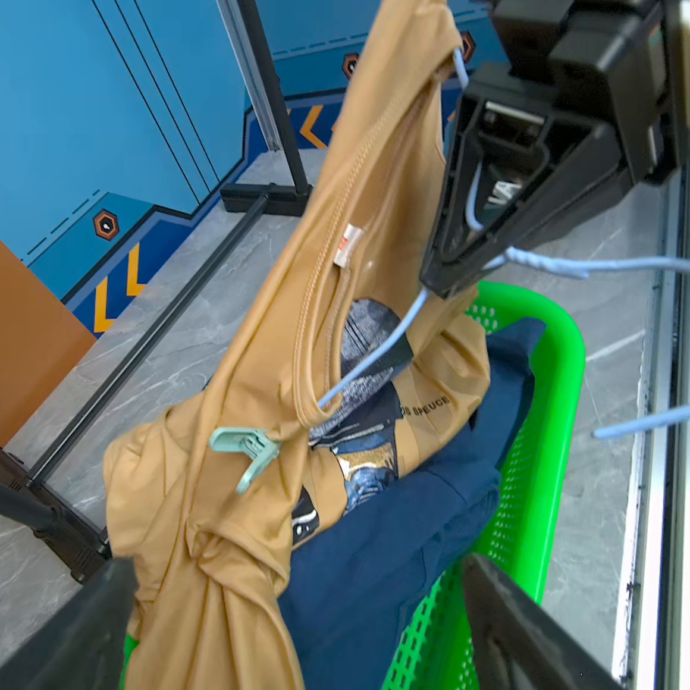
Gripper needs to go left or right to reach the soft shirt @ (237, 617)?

Left!

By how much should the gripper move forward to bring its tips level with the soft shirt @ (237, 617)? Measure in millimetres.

Looks like 73 millimetres.

